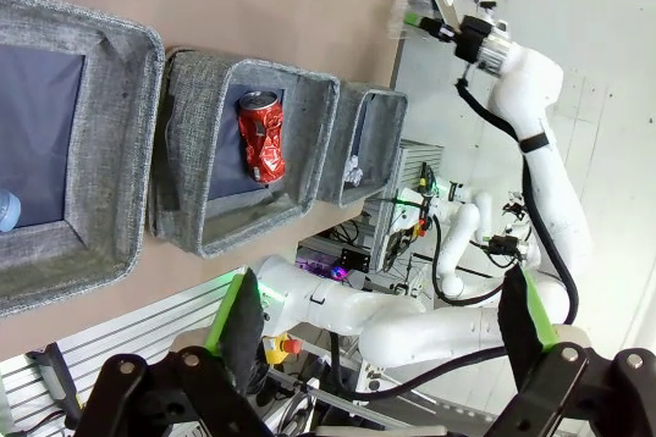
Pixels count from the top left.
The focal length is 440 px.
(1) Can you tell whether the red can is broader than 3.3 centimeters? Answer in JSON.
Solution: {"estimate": true}
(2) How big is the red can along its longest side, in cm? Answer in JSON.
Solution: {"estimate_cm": 12.6}
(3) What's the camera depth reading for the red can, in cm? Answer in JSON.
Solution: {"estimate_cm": 55.4}
